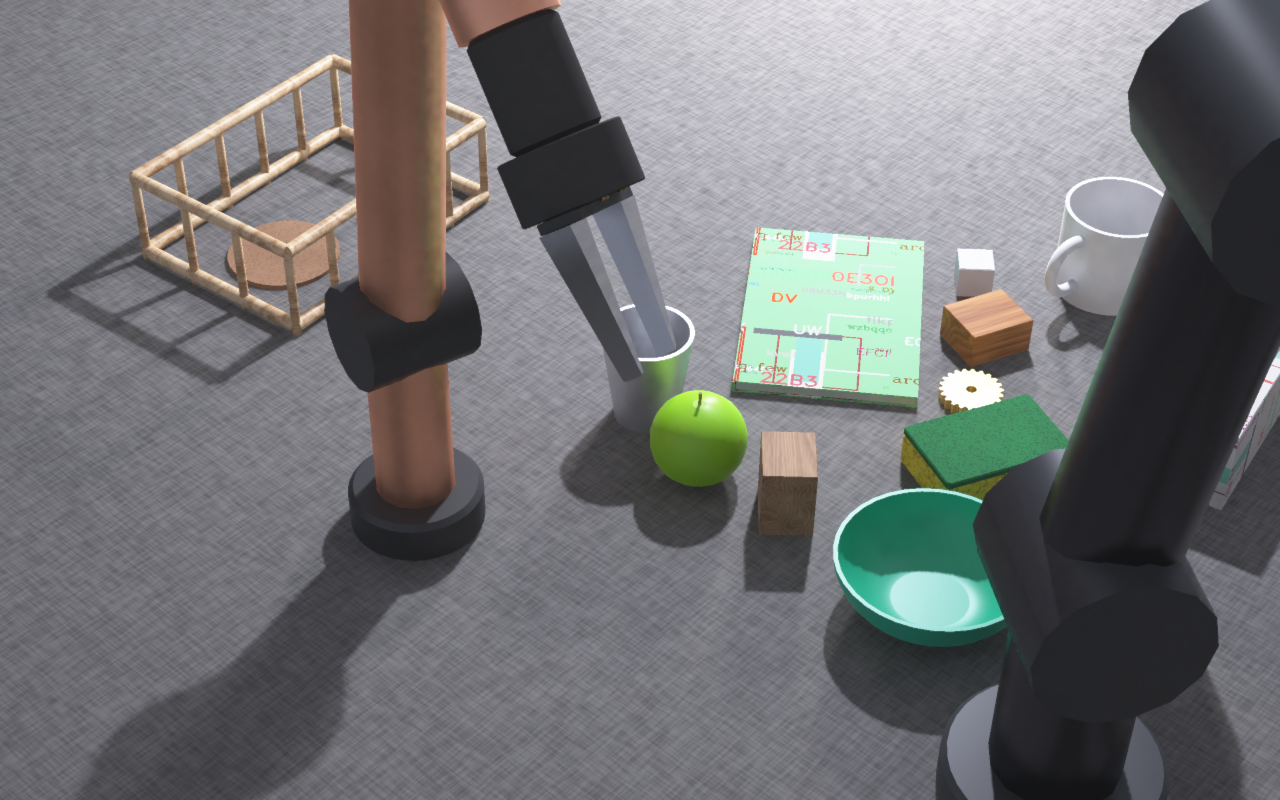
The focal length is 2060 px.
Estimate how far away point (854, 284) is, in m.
1.698
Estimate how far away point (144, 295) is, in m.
1.694
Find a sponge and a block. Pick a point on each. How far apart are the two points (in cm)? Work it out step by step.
Sponge: at (978, 445), depth ≈ 151.0 cm
Block: at (787, 483), depth ≈ 144.9 cm
Gap across the image ≈ 14.7 cm
Depth gap = 151.0 - 144.9 = 6.1 cm
Distance = sqrt(gap across the image^2 + depth gap^2) = sqrt(14.7^2 + 6.1^2) = 15.9 cm
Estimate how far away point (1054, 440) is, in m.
1.515
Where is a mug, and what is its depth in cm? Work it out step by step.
Position in the image: (1097, 255)
Opposite edges: (1072, 304), (1121, 178)
Size in the image = sqrt((1121 - 1072)^2 + (304 - 178)^2) = 135 px
Real size ≈ 11.5 cm
Distance = focal length * real size / size in the image = 2060 * 11.5 / 135 = 175.5 cm
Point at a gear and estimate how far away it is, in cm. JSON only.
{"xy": [968, 390], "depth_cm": 160.3}
